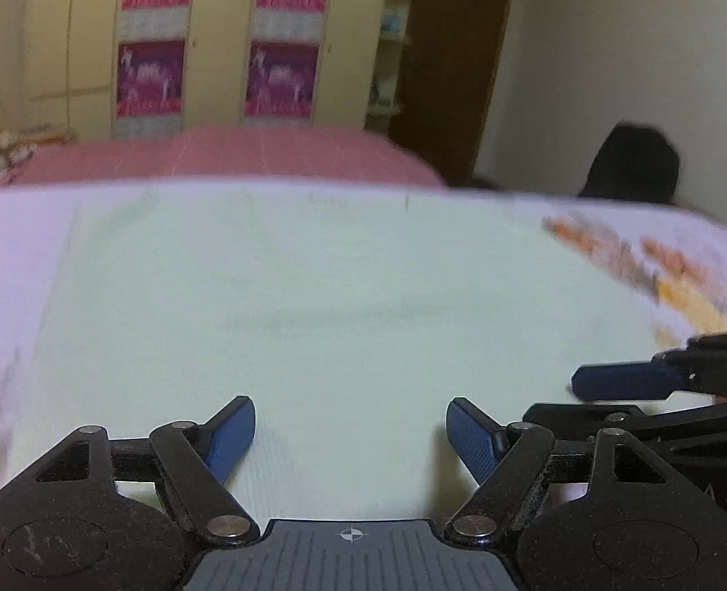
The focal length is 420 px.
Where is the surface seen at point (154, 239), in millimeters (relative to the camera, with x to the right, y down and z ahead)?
(-151, -41, 278)

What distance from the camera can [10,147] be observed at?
111.6cm

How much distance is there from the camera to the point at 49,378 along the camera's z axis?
16.6 centimetres

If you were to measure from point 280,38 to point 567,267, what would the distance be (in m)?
2.198

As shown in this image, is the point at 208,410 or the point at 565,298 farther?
the point at 565,298

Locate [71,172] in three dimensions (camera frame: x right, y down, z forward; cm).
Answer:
(-100.8, -43.6, 116.7)

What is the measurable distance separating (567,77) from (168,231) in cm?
313.8

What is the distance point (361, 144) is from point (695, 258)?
128.9cm

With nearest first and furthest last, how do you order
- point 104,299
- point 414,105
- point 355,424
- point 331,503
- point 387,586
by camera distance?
point 387,586 < point 331,503 < point 355,424 < point 104,299 < point 414,105

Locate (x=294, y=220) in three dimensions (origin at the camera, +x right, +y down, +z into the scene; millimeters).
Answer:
(-54, -59, 327)

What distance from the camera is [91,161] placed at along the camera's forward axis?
1.248 meters

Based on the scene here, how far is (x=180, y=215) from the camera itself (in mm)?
311

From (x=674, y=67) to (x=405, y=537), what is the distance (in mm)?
2724

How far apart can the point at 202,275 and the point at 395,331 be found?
12.4cm

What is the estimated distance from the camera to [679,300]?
33.8 cm

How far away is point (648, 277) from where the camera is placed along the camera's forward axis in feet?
1.193

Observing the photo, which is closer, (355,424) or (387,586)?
(387,586)

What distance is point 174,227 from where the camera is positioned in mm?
295

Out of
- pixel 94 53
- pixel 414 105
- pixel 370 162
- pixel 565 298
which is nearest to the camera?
pixel 565 298

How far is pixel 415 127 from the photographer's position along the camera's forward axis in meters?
2.886

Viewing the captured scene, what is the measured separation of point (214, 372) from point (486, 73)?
128.32 inches

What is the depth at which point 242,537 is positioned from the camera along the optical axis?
59 millimetres

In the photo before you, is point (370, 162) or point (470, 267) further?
point (370, 162)
